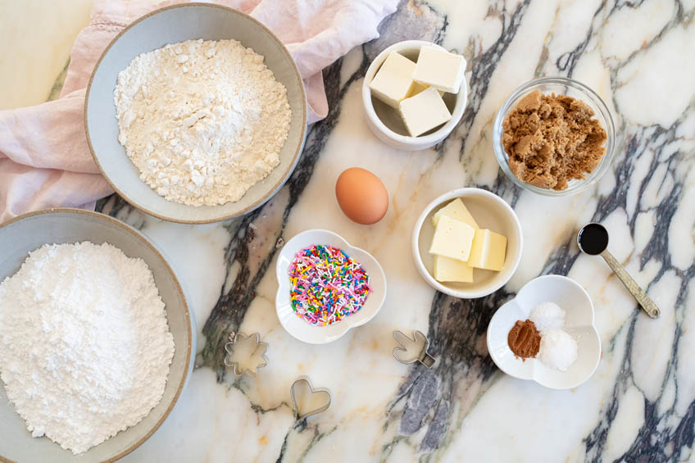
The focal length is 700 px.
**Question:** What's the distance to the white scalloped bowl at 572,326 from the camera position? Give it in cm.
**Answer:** Approx. 67.5 centimetres

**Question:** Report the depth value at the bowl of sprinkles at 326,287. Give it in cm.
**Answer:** Approx. 64.6 centimetres

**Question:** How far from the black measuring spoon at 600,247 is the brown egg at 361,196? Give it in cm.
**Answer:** Approx. 24.1 centimetres

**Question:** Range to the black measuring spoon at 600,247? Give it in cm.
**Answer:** Approx. 67.9 centimetres

